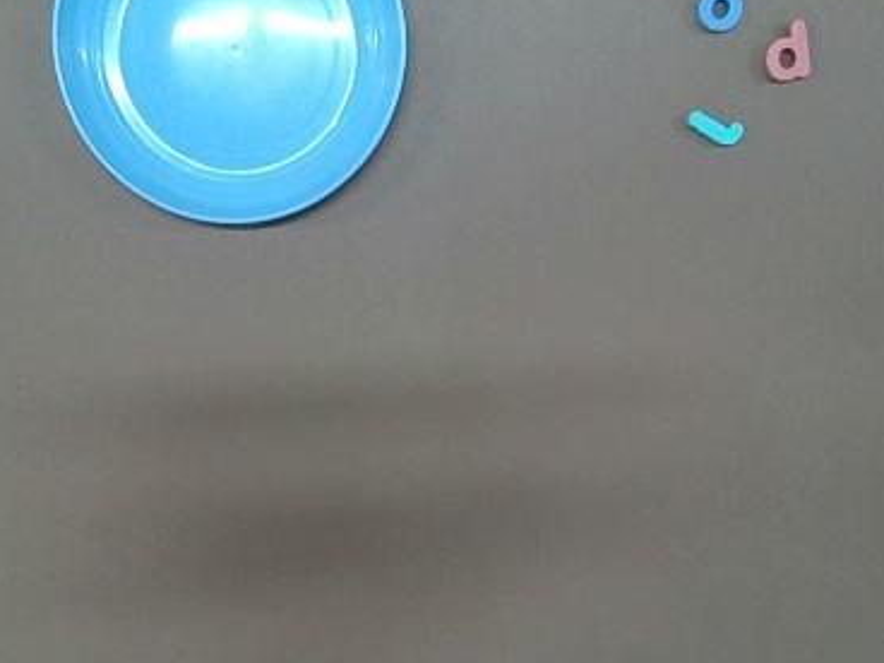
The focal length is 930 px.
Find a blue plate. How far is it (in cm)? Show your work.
Pixel: (227, 8)
Opposite edges: (56, 39), (404, 39)
Apparent size = 404 - 56 = 348 px
Actual size ≈ 19.6 cm
Distance = focal length * actual size / apparent size = 930 * 19.6 / 348 = 52.4 cm
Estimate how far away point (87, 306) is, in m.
0.572
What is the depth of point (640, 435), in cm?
59.3
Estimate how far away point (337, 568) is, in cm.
60.9
